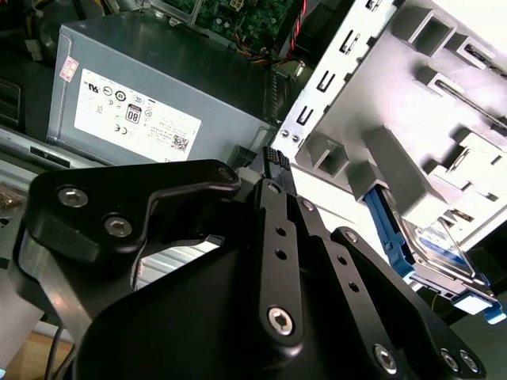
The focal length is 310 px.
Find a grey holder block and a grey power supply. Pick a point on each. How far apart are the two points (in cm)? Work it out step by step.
Grey holder block: pixel (460, 43), depth ≈ 28.5 cm
Grey power supply: pixel (148, 91), depth ≈ 19.4 cm
Gap in the image plane ≈ 26.6 cm
Depth gap = 28.5 - 19.4 = 9.1 cm
Straight-line distance = √(gap in the image plane² + depth gap²) = √(26.6² + 9.1²) = 28.1 cm
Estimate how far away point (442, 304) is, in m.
1.762
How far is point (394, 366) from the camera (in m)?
0.064
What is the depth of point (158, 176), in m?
0.094
